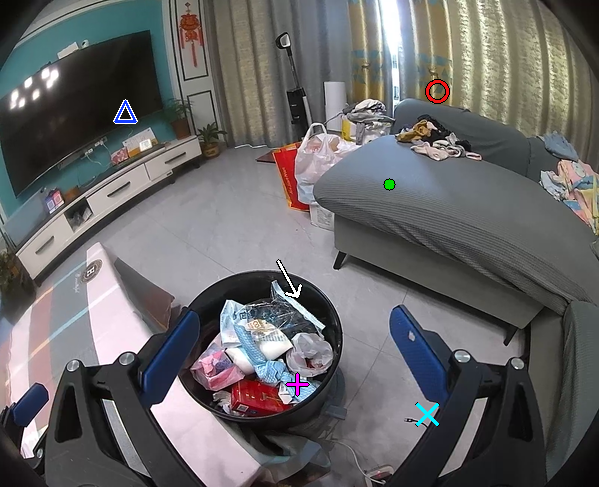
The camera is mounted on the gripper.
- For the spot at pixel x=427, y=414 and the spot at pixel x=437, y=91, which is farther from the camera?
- The spot at pixel x=437, y=91.
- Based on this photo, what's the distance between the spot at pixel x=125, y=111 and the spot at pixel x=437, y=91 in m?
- 2.507m.
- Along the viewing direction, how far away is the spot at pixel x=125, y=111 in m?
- 1.381m.
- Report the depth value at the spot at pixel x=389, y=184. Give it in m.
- 0.560m.
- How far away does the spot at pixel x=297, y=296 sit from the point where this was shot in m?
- 0.341m.
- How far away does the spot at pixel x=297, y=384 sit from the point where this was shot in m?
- 0.264m.
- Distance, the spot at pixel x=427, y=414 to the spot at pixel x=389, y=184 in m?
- 0.651m.
